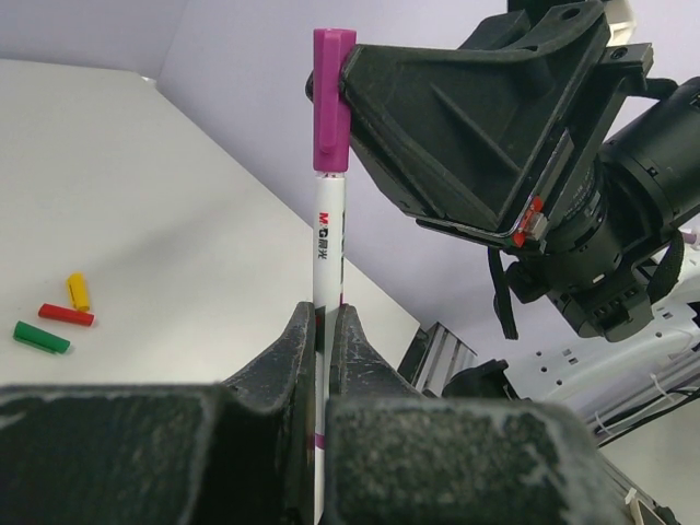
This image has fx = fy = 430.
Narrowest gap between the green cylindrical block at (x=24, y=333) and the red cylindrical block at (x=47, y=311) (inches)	0.7
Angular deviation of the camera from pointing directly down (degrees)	62
